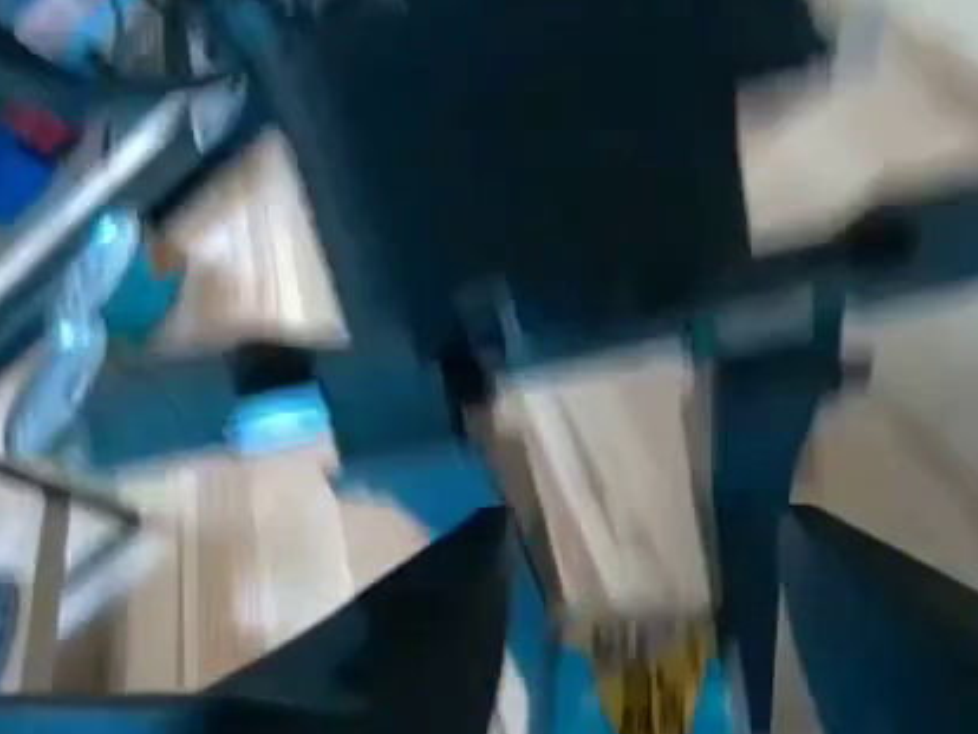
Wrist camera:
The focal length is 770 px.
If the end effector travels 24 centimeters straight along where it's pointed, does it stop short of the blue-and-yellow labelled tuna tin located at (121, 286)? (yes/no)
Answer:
Yes
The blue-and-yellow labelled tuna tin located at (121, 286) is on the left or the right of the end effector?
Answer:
Left
